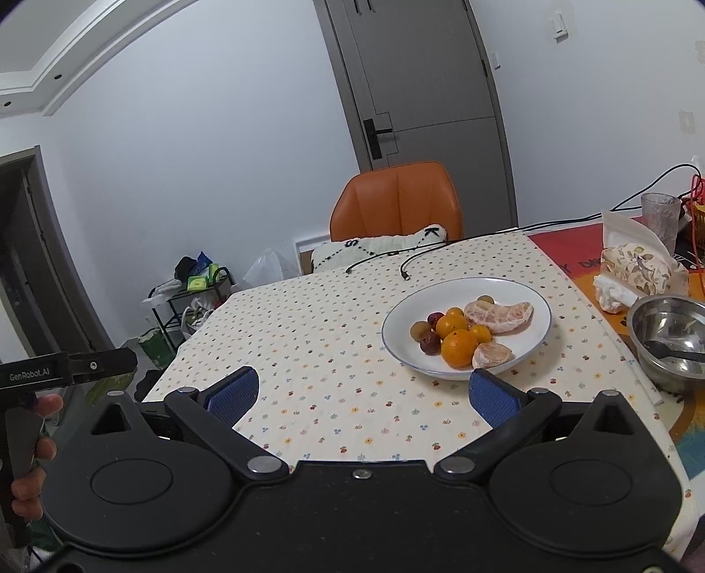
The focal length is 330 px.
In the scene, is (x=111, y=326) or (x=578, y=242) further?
(x=111, y=326)

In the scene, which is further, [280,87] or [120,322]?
[120,322]

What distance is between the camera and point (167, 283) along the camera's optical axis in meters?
1.967

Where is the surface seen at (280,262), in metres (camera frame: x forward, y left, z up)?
(1.804, 0.459, 0.166)

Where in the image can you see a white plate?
(520,353)

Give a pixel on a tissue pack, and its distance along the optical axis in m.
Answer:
(637, 269), 0.331 m

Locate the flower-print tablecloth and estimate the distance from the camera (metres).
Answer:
(331, 335), 0.484 metres

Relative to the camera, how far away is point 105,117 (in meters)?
1.575

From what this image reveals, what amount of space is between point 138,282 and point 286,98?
5.669 ft

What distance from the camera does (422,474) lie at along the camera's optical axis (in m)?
0.055

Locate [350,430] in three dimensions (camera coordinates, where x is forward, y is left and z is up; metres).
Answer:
(0.308, 0.011, -0.138)

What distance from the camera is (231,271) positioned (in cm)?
205.4

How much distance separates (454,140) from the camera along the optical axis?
64.83 inches

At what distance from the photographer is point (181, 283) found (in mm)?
1919

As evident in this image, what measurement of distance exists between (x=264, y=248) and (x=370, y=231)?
3.477ft

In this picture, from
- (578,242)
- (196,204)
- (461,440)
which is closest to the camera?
(461,440)

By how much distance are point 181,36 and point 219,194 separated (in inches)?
45.33

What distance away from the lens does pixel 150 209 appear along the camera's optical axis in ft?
6.171

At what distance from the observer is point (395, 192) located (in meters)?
1.085

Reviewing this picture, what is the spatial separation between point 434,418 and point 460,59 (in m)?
1.875

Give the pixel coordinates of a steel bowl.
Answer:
[670, 342]

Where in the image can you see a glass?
(660,216)
